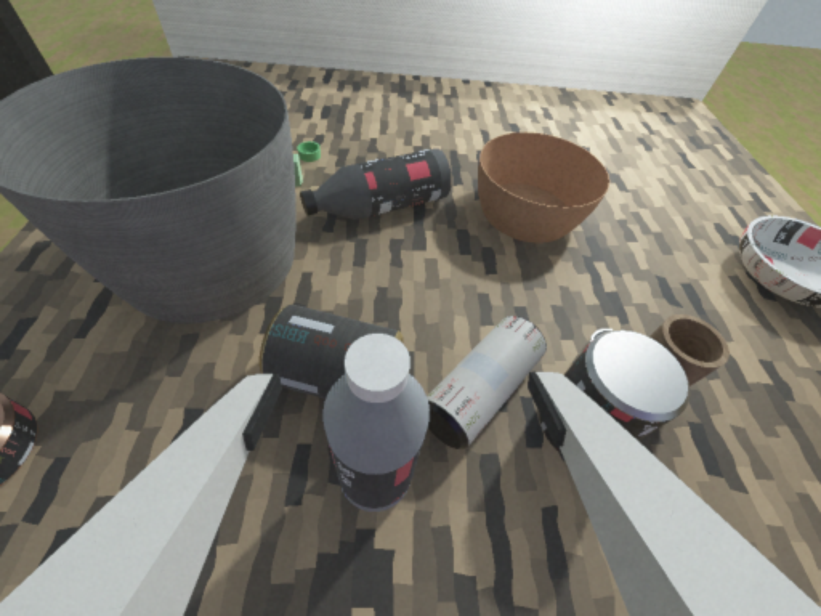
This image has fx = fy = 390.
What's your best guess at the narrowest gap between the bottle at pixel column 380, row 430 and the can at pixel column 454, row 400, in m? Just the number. 0.03
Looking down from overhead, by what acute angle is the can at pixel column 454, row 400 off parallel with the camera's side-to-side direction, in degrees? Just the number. 47
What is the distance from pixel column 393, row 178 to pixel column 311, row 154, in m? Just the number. 0.18
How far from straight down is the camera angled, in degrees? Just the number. 38
